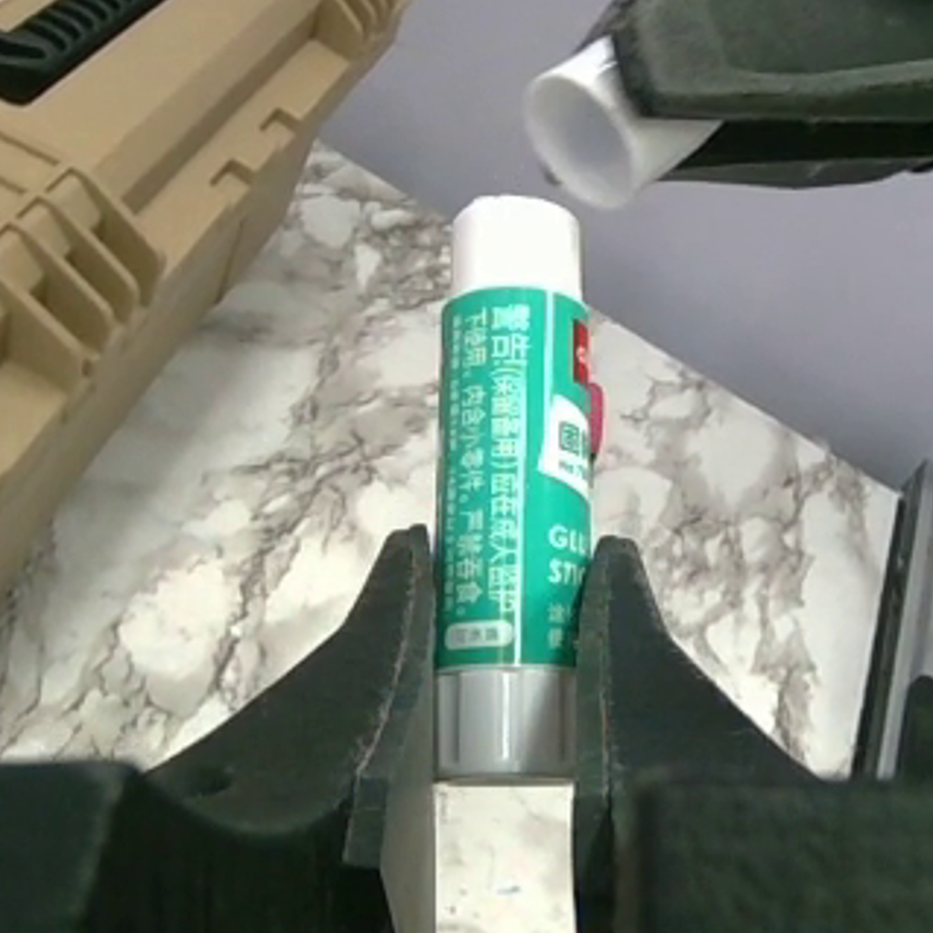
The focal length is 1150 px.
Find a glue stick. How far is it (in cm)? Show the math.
Location: (519, 384)
Edges: (508, 780), (521, 198)
Apparent span = √((521 − 508)² + (780 − 198)²) = 582 px
Real span ≈ 7.2 cm
Depth = focal length × real span ÷ apparent span = 1150 × 7.2 ÷ 582 = 14.2 cm
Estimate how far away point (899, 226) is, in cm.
76.4
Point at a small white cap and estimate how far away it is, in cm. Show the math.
Location: (589, 136)
Edges: (553, 67), (662, 177)
Apparent span = √((662 − 553)² + (177 − 67)²) = 155 px
Real span ≈ 2.1 cm
Depth = focal length × real span ÷ apparent span = 1150 × 2.1 ÷ 155 = 15.6 cm
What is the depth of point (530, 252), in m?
0.14
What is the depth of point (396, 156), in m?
0.85
